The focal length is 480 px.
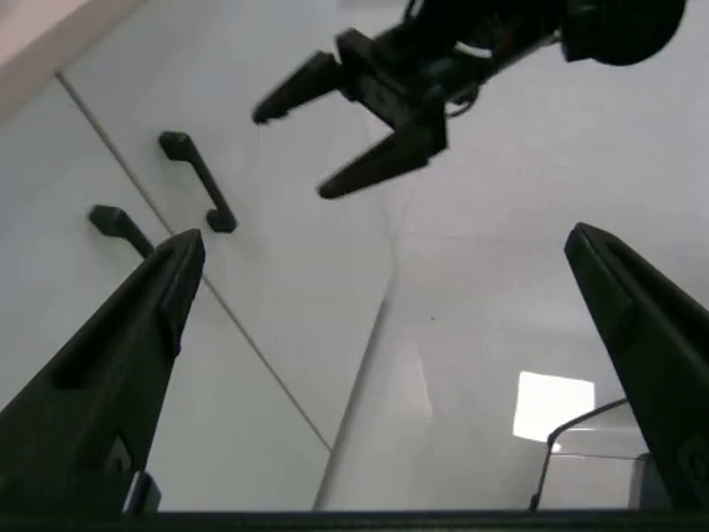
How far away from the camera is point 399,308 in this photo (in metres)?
1.041

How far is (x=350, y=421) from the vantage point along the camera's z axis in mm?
901

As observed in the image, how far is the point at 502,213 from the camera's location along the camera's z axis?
1.142 metres

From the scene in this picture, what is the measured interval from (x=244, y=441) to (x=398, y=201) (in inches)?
32.68

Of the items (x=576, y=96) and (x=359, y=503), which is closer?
(x=359, y=503)

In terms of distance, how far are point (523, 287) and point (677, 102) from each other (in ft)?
2.535

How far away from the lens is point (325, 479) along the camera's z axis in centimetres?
84.2

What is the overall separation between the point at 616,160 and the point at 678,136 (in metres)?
0.191

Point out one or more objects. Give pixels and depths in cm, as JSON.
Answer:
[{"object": "handles", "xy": [209, 182], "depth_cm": 40.4}]

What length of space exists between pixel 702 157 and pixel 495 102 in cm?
53.8

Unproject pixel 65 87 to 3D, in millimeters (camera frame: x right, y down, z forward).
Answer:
(-186, -115, 308)

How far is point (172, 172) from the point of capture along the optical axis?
0.406 meters

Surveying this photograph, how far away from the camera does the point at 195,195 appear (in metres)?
0.435

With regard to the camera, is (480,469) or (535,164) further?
(535,164)

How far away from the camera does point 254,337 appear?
0.535 meters

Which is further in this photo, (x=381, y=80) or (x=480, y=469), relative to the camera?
(x=480, y=469)

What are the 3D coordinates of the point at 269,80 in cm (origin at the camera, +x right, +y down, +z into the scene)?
(-9.4, -20.5, 53.3)

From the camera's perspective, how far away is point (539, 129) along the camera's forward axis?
50.98 inches
